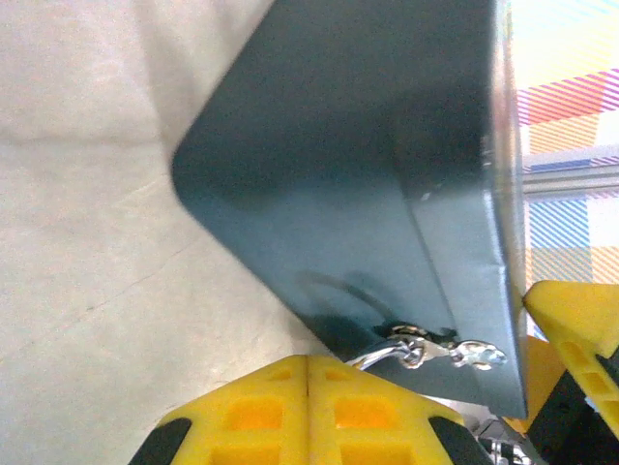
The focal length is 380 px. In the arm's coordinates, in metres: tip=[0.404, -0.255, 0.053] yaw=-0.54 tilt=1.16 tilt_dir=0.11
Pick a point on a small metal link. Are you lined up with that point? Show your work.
Small metal link: at (455, 352)
Spot straight below the gripper: (212, 365)
Offset right in the image: about 0.042 m
Offset up in the image: about 0.002 m
Image right, in the arm's axes = (cos(yaw), sin(yaw)) = (cos(-0.54), sin(-0.54)) = (0.858, -0.514)
Image up, in the arm's axes = (-sin(yaw), cos(yaw)) = (0.514, 0.858)
Move = offset right * image right + offset up * image up = 0.042 * (0.858, -0.514) + 0.002 * (0.514, 0.858) = (0.037, -0.020) m
New position = tip + move = (0.404, -0.255) + (0.037, -0.020) = (0.441, -0.275) m
Length of the move = sqrt(0.037^2 + (-0.020)^2) = 0.042 m
Lined up (within 0.02 m)? 0.042 >= 0.02, so no
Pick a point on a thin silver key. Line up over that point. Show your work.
Thin silver key: at (379, 356)
Spot straight below the gripper: (212, 365)
Offset right in the image: about 0.035 m
Offset up in the image: about 0.000 m
Image right, in the arm's axes = (cos(yaw), sin(yaw)) = (cos(-0.54), sin(-0.54)) = (0.858, -0.514)
Image up, in the arm's axes = (-sin(yaw), cos(yaw)) = (0.514, 0.858)
Move = offset right * image right + offset up * image up = 0.035 * (0.858, -0.514) + 0.000 * (0.514, 0.858) = (0.030, -0.018) m
New position = tip + move = (0.404, -0.255) + (0.030, -0.018) = (0.434, -0.273) m
Length of the move = sqrt(0.030^2 + (-0.018)^2) = 0.035 m
Lined up before moving (within 0.02 m)? 0.035 >= 0.02, so no
